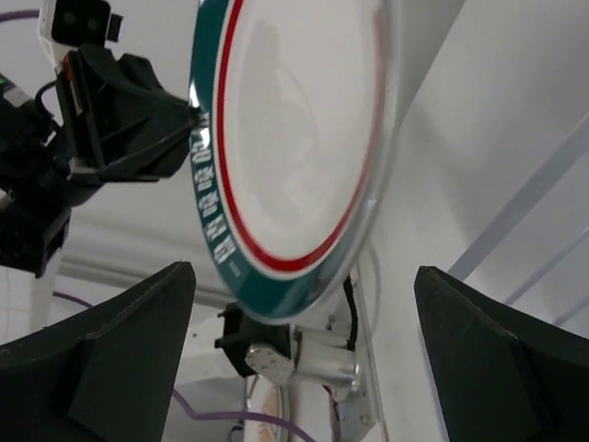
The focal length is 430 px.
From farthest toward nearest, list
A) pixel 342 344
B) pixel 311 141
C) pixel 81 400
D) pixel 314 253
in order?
pixel 342 344 → pixel 311 141 → pixel 314 253 → pixel 81 400

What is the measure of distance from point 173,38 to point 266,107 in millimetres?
472

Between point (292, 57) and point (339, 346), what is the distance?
0.397 m

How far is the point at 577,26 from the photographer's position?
31.5 centimetres

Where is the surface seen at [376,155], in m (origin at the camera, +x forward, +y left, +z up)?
(0.136, -0.026, 0.021)

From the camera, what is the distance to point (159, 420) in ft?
0.389

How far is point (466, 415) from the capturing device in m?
0.102

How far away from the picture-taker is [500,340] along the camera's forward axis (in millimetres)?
84

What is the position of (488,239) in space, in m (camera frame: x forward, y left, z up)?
(0.188, -0.086, -0.008)

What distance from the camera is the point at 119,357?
94 mm

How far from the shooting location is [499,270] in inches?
12.98

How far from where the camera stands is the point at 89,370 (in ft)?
0.266

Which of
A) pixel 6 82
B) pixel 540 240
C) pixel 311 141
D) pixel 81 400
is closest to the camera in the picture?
pixel 81 400

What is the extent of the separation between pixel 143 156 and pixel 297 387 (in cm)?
55.4

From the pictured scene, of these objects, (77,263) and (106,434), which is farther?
(77,263)

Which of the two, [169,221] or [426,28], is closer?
[426,28]

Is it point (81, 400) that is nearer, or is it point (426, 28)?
point (81, 400)

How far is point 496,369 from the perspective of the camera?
0.280ft

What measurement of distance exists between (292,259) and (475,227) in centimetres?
24.1

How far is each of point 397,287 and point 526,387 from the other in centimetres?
42.3

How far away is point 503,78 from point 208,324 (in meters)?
0.408

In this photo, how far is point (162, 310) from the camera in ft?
0.394

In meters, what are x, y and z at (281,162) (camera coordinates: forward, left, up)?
(0.220, 0.006, 0.030)
